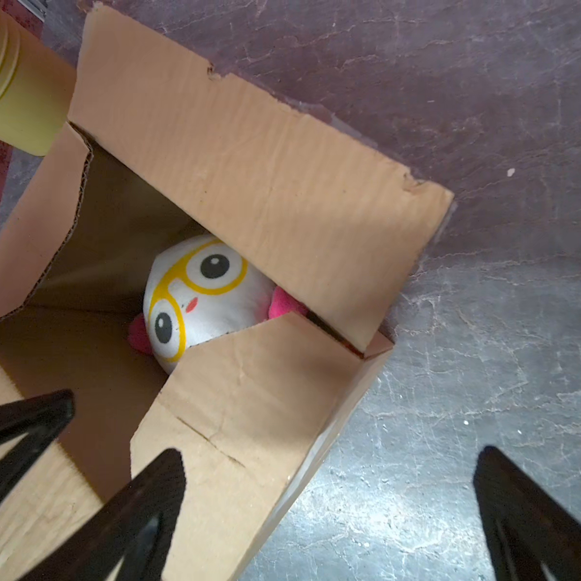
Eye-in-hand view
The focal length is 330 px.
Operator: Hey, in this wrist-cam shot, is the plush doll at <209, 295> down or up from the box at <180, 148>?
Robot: down
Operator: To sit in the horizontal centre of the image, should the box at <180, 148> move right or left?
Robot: right
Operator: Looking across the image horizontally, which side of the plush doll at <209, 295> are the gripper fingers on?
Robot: right
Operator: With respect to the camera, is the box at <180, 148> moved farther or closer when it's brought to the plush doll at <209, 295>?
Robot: farther
